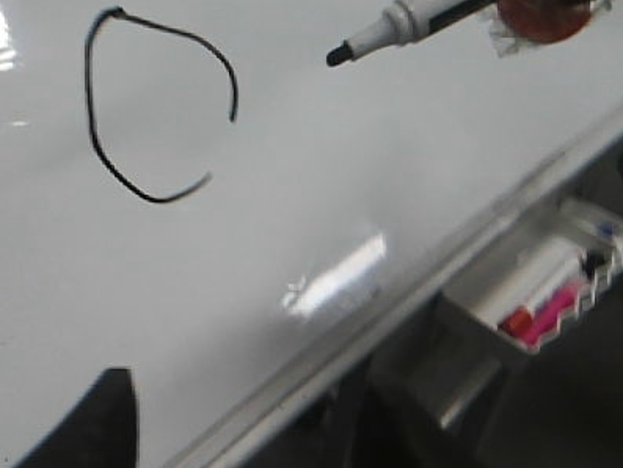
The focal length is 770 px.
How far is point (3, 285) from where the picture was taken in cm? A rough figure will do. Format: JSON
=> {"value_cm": 27}
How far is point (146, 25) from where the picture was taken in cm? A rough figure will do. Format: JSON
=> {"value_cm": 34}
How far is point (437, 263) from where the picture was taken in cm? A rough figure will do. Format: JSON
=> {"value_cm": 43}
